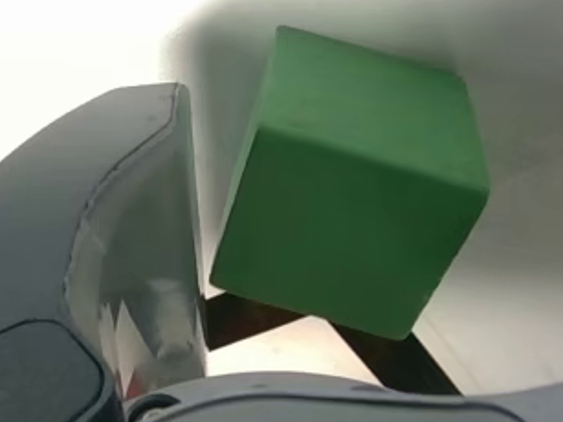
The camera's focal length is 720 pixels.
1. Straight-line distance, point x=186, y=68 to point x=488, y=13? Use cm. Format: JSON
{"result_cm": 6.3}
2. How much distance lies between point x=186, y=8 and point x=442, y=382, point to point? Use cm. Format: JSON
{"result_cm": 13.1}
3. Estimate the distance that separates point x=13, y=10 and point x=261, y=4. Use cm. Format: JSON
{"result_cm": 5.5}
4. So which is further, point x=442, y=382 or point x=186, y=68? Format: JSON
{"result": "point x=442, y=382"}
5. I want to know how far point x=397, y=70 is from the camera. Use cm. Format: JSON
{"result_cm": 14.4}
